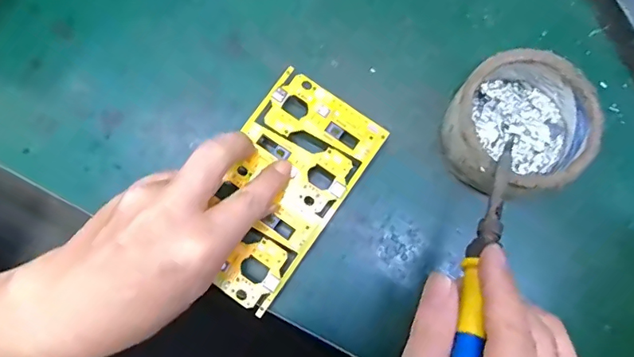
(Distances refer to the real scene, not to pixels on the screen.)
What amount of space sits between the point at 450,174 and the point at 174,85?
0.197 metres

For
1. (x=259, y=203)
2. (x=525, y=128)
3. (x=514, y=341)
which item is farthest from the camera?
(x=525, y=128)

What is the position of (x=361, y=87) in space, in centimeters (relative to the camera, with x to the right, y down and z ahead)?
(3.0, -6.3, 33.9)

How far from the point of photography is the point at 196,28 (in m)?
0.345

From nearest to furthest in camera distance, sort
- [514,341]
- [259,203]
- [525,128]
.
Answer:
[514,341] < [259,203] < [525,128]

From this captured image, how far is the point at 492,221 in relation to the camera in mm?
265

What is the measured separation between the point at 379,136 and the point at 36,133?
230 mm

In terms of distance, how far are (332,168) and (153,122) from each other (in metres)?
0.126

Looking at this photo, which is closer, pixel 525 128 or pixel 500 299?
pixel 500 299

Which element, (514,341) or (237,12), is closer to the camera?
(514,341)

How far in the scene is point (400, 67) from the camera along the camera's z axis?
34.1 centimetres

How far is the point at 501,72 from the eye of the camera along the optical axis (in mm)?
330

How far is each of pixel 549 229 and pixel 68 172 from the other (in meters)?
0.329

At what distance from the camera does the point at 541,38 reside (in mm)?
348

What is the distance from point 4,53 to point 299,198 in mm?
231

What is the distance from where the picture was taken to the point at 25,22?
1.137 feet

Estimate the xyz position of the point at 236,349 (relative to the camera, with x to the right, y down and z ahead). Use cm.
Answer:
(-5.9, 12.4, 35.7)

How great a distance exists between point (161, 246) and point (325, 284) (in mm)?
123

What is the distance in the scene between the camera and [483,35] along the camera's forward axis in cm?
34.7

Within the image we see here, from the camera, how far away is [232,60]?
342mm

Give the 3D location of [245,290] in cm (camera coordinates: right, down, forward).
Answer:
(-4.3, 6.8, 29.9)

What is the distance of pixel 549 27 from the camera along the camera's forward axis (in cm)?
34.9

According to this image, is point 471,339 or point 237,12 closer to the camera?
point 471,339
